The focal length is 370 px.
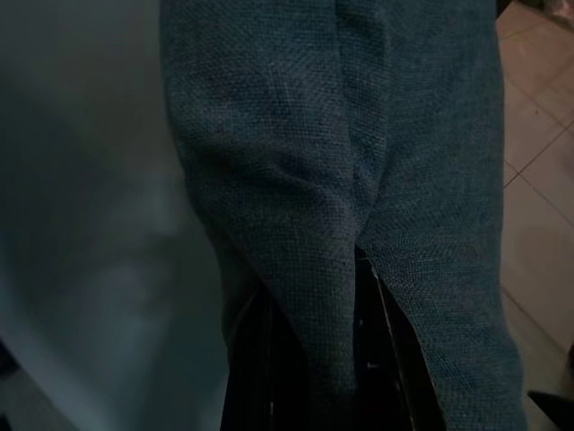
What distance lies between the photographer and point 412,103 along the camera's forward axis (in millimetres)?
112

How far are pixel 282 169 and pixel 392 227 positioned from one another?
0.047m

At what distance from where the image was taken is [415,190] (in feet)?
0.367

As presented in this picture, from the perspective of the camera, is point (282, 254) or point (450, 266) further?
point (450, 266)

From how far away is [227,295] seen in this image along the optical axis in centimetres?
9.9

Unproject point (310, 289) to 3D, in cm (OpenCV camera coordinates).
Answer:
(0.4, 1.4, 6.9)

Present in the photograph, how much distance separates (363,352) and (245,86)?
0.058 metres

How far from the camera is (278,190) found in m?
0.074

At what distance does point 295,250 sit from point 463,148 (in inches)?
3.16

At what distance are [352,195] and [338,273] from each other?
0.082 feet

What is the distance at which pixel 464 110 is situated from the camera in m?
0.121

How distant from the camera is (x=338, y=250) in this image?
71mm

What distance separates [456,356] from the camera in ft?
0.336

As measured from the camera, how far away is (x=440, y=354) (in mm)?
101

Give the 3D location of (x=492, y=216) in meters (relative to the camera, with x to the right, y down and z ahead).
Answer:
(0.068, 0.001, 0.123)

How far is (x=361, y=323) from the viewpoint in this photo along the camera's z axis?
0.072m

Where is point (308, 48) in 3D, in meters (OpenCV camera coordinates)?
(0.004, -0.036, 0.080)

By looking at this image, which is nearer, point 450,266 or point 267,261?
point 267,261

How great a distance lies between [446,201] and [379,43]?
0.053 metres

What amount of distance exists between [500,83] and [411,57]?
0.042 m

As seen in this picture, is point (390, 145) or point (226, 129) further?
point (390, 145)
